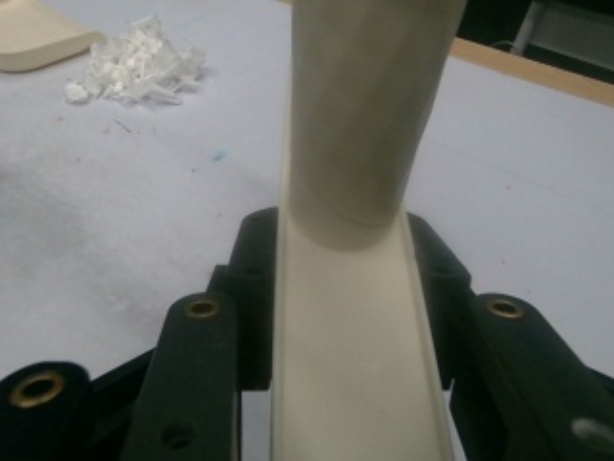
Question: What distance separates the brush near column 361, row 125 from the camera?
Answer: Approx. 7.6 cm.

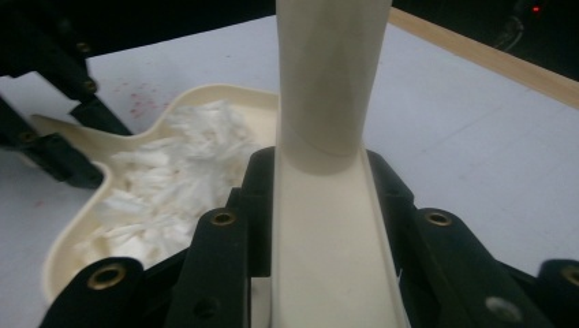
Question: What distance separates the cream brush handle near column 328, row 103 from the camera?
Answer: Approx. 8.0 cm.

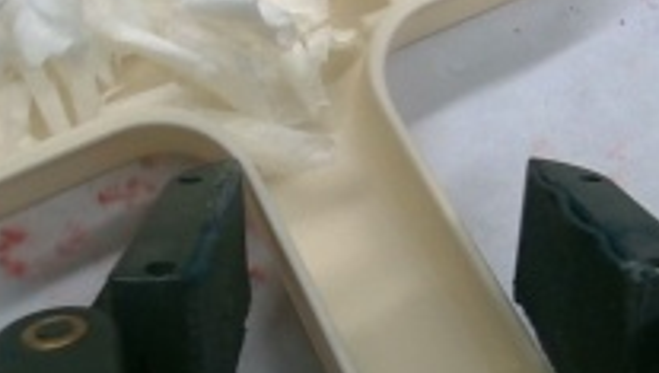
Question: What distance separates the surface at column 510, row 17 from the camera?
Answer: Approx. 13.7 cm.

